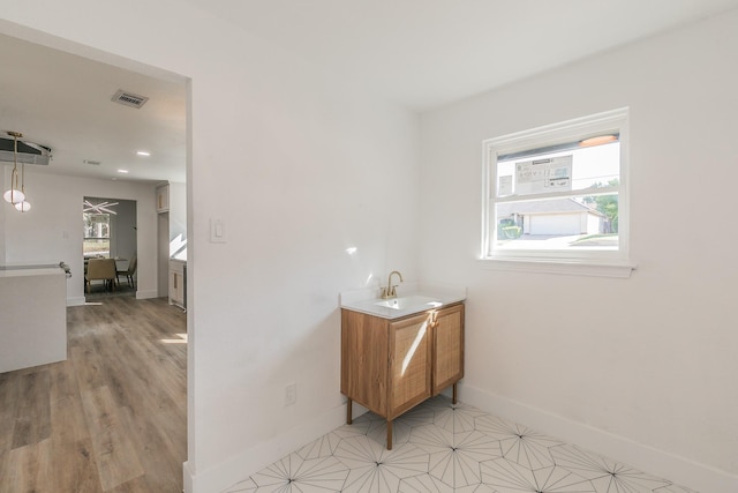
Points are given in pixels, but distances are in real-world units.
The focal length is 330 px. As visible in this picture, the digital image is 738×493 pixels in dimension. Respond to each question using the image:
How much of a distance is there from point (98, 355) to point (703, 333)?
17.3 feet

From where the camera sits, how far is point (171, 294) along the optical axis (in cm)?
662

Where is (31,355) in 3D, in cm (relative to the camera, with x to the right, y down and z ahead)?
(-354, 114, 351)

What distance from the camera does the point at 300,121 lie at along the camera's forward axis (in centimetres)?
212

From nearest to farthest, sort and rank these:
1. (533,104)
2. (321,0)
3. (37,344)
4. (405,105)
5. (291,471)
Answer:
(321,0) → (291,471) → (533,104) → (405,105) → (37,344)

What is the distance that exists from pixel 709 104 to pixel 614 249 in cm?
86

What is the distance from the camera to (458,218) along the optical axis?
275cm

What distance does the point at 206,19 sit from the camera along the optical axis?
1.69 metres

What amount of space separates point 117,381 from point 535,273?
12.2ft

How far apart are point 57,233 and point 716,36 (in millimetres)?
8657

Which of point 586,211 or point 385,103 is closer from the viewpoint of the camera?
point 586,211

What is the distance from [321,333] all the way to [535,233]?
1700 mm

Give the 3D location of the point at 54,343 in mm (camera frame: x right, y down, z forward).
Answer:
(-3400, 1048, 3613)

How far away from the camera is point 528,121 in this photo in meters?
2.36

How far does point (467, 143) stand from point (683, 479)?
2418mm

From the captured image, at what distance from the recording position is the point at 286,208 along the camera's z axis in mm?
2047

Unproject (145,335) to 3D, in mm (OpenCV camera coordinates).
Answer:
(-3002, 1195, 4492)

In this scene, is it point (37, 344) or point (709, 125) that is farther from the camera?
point (37, 344)

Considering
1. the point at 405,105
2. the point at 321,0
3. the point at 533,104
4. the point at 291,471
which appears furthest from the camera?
the point at 405,105

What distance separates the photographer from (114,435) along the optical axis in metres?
2.24

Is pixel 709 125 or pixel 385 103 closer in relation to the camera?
pixel 709 125

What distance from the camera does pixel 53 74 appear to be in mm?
2275

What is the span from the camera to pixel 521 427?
2.34m
